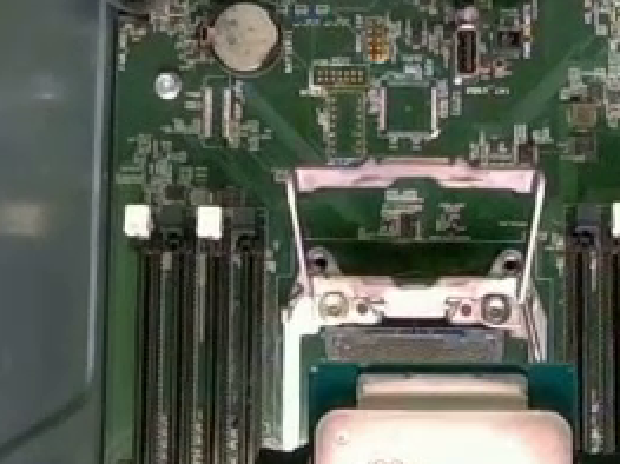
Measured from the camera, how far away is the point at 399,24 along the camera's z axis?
0.272 meters

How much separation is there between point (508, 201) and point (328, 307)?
6.0 centimetres

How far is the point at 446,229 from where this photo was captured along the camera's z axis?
273 mm

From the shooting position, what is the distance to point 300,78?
0.276 meters

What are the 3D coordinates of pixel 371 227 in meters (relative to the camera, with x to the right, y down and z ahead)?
(0.018, -0.002, 0.276)

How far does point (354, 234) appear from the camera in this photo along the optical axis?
0.907ft

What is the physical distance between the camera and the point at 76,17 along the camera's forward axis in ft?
0.840

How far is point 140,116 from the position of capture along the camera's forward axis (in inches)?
11.08

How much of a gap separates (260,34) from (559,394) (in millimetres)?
155

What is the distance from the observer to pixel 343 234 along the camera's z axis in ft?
0.908

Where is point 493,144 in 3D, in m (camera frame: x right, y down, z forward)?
(0.054, -0.026, 0.271)

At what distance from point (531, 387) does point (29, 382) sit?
0.133 meters

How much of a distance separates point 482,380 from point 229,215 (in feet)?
0.435

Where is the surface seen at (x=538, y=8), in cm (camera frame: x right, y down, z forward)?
(6.8, -6.6, 26.8)

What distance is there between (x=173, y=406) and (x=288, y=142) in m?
0.084

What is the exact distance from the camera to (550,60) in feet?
0.880

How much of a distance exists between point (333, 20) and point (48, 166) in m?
0.093

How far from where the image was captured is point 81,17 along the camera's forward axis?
0.258 meters
